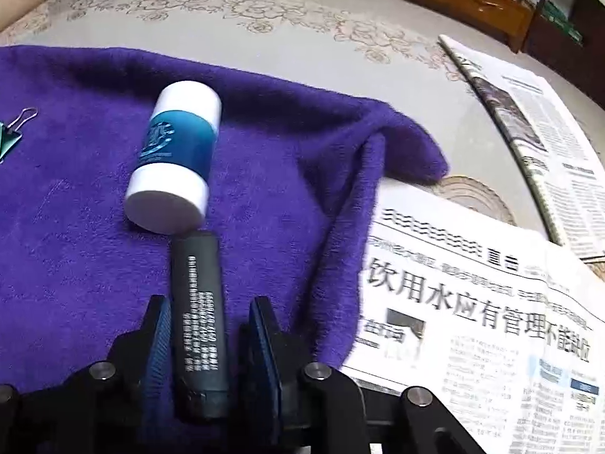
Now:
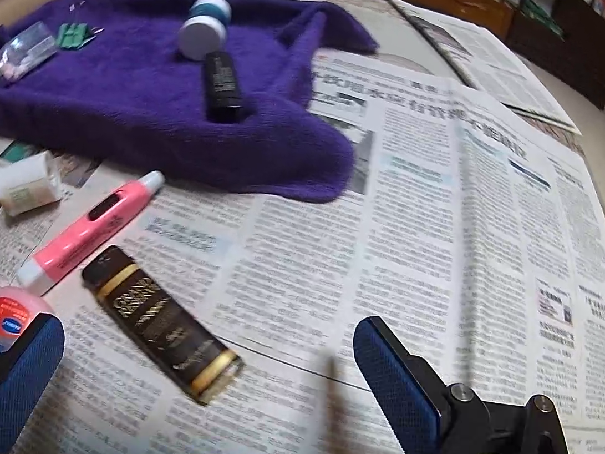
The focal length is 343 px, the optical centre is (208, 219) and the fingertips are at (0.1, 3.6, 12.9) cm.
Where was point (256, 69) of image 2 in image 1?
[266, 268]
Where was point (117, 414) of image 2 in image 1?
out of view
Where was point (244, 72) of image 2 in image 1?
[242, 275]
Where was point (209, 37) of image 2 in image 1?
[177, 207]
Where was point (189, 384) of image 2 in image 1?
out of view
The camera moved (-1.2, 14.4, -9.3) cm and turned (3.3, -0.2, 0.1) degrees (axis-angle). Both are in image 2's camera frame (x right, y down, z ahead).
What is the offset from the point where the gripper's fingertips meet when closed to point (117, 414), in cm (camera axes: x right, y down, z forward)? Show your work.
Match in image 1: out of view, so can't triangulate
Depth ≈ 11.6 cm
Right of the camera ≈ -3.6 cm
Down from the camera ≈ 7.7 cm
From the fingertips = (right, down, depth) − fingertips = (-3.6, 7.7, 11.6) − (0.1, 3.6, 12.9) = (-3.7, 4.1, -1.3) cm
If I closed now, would that point be between the fingertips? no
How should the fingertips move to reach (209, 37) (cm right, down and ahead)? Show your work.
Match in image 1: (177, 207)
Lens distortion: too large to triangulate
Depth ≈ 23.4 cm
Right of the camera ≈ 0.1 cm
Down from the camera ≈ -13.9 cm
From the fingertips = (right, down, depth) − fingertips = (0.1, -13.9, 23.4) − (0.1, 3.6, 12.9) = (0.0, -17.5, 10.5) cm
If I closed now, would that point be between the fingertips? no
